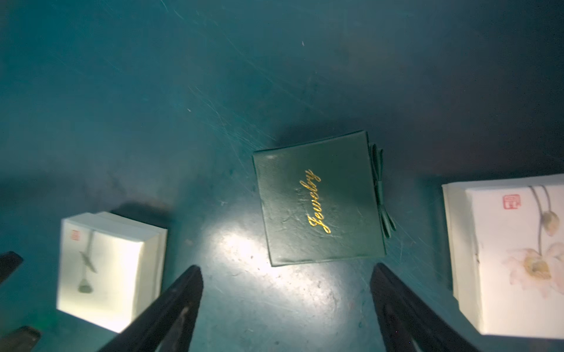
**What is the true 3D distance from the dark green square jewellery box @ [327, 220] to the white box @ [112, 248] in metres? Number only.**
0.195

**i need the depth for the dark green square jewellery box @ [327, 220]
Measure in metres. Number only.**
0.144

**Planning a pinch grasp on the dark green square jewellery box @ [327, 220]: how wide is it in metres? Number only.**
0.086

